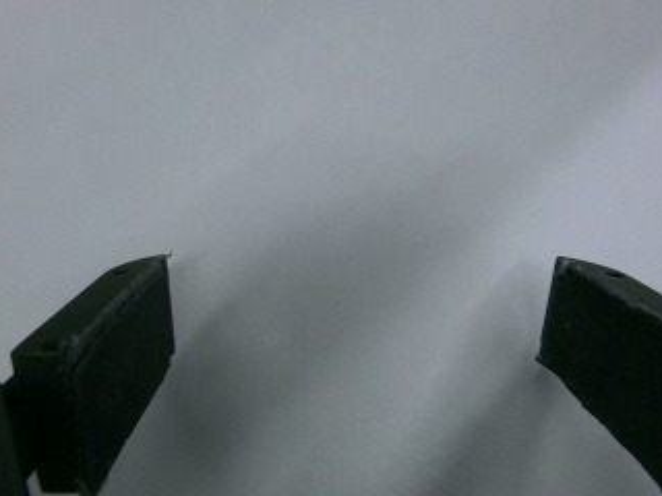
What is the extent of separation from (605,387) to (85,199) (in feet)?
0.47

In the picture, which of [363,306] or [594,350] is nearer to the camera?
[594,350]

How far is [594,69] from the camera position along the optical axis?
16.4cm

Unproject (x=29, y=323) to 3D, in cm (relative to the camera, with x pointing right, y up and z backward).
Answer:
(-8.2, -2.1, -11.9)

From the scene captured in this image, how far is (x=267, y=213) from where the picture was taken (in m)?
0.14

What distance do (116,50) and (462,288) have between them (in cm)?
14.8

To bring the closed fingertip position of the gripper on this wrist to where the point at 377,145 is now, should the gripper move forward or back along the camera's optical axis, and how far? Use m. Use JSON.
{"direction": "forward", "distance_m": 0.034}

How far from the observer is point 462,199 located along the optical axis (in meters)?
0.14

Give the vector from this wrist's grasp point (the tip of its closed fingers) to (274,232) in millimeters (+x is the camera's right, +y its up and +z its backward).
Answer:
(-23, 12, -19)

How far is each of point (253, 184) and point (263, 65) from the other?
5.2 cm

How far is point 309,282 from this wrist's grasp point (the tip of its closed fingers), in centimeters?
1.8

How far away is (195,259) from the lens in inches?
5.06

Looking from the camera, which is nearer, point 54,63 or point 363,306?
point 363,306

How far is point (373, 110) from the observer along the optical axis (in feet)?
0.50

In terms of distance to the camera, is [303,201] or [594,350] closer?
[594,350]

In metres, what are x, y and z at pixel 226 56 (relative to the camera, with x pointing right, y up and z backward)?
(-0.038, 0.070, -0.163)

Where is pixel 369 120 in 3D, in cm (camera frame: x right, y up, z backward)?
(1.3, 4.3, -15.2)

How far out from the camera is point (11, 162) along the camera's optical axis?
0.14 meters

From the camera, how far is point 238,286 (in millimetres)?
125

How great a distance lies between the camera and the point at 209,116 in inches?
5.95

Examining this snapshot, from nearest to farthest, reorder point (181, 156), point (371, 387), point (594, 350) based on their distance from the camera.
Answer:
point (594, 350) → point (371, 387) → point (181, 156)

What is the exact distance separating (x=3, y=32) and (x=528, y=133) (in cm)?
19.6

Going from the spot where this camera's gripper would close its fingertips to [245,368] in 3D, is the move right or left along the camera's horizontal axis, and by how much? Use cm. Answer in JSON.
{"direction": "left", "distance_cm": 2.9}

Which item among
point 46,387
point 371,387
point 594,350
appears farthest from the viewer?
point 371,387

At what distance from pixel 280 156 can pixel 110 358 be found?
9.0cm

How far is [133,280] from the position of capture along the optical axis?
0.08 metres

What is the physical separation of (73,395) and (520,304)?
10.9 centimetres
